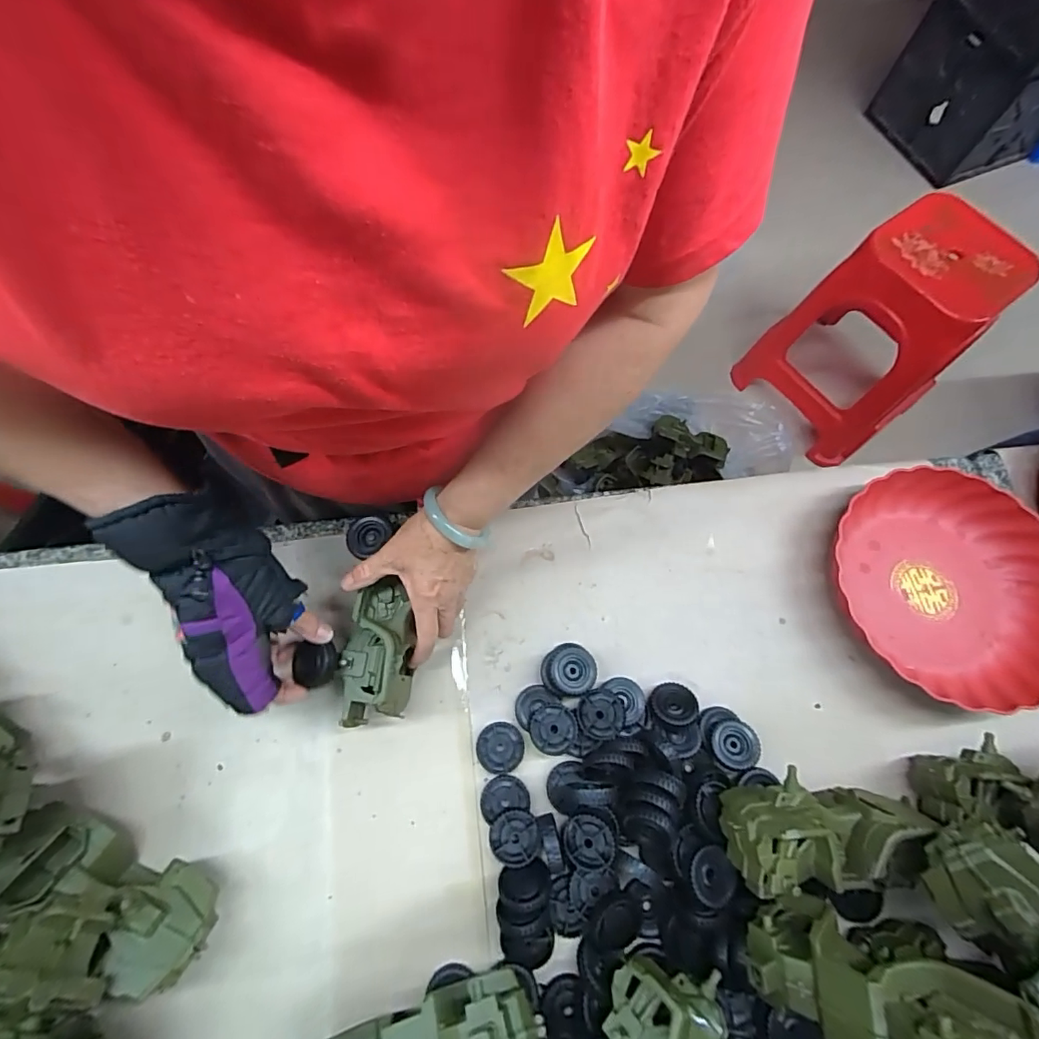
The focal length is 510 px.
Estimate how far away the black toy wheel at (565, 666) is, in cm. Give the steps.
Edge pixels: (540, 670), (597, 670)
Real size ≈ 5.4 cm
Size in pixels = 597 - 540 = 57 px
Depth = focal length × real size / size in pixels = 510 × 5.4 / 57 = 48.3 cm
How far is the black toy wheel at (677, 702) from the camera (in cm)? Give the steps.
Edge pixels: (647, 704), (698, 704)
Real size ≈ 4.8 cm
Size in pixels = 698 - 647 = 51 px
Depth = focal length × real size / size in pixels = 510 × 4.8 / 51 = 48.0 cm
